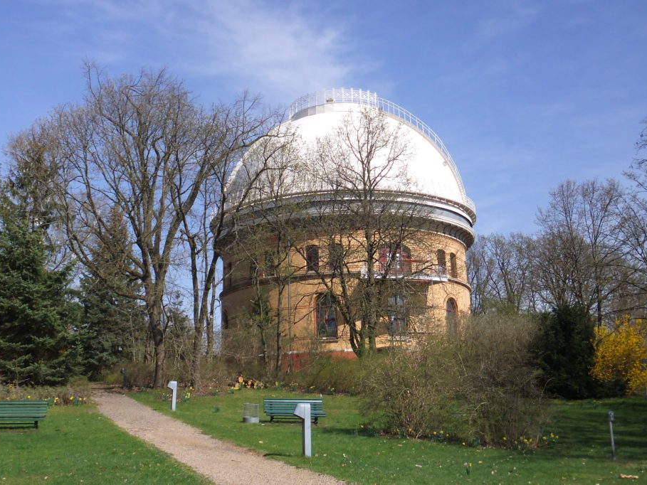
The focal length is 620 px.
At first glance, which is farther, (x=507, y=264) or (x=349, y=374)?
(x=507, y=264)

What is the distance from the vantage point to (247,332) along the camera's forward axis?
26.6 m

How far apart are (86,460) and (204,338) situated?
13.6m

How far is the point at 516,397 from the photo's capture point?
12664 mm

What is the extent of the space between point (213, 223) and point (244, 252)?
1.95 m

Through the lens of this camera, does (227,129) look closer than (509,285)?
Yes

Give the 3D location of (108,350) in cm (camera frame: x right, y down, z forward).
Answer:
(-1212, 612, 3465)

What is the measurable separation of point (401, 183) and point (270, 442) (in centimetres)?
1921

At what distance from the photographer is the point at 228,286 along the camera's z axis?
3590 cm

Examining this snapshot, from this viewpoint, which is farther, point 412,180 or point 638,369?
point 412,180

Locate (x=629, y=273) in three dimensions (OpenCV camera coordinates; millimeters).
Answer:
(14286, 1444, 29301)

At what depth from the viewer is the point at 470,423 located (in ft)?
41.6

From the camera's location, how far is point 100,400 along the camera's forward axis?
2039cm

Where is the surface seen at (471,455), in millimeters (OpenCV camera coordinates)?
(2749, 3961, 11588)

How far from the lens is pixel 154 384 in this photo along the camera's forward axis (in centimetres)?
2343

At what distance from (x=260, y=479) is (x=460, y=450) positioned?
490cm

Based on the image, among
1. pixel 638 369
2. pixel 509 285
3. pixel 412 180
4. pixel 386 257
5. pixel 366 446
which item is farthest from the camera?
pixel 509 285

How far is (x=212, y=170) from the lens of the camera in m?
23.9

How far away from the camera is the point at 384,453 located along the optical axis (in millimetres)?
11273

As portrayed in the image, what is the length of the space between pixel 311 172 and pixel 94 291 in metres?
16.0

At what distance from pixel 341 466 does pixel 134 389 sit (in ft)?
55.2

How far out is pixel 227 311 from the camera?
36.2 metres

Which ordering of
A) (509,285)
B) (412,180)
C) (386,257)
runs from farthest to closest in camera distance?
(509,285)
(412,180)
(386,257)
